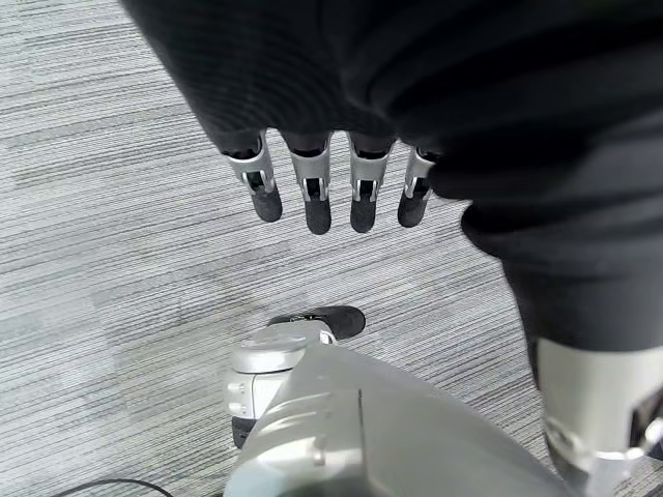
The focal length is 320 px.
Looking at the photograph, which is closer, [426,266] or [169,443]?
[169,443]

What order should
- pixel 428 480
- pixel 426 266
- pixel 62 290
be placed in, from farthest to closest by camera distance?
pixel 426 266
pixel 62 290
pixel 428 480

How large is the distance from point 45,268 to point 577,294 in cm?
64.7

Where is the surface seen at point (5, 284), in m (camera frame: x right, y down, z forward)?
(-0.491, 0.025, 0.475)

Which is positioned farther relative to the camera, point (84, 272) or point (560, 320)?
point (84, 272)

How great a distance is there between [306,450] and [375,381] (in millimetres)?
46

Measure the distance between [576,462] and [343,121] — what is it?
0.321ft

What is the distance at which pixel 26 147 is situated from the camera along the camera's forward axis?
499mm

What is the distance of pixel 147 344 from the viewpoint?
504 millimetres

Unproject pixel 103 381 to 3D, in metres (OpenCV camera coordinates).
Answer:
(-0.353, 0.172, 0.488)

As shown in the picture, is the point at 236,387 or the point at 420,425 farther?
the point at 236,387

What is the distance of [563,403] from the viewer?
0.236 ft

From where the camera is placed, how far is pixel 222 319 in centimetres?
53.0

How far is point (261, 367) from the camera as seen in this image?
0.276 m

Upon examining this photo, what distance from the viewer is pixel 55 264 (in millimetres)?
491

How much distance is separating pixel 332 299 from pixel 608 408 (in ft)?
1.684

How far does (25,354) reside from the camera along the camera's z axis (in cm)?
47.2

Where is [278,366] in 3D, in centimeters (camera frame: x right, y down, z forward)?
(-5.2, 8.4, 27.6)

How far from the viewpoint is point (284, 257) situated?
0.564 meters

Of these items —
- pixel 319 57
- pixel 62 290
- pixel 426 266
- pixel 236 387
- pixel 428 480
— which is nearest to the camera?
pixel 319 57

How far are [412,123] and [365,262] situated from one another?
535 mm

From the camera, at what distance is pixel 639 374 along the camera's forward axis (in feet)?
0.198

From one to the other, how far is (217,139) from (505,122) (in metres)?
0.080
